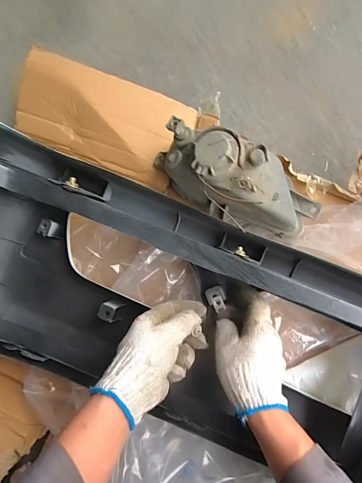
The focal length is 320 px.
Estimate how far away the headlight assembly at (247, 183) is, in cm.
41.9
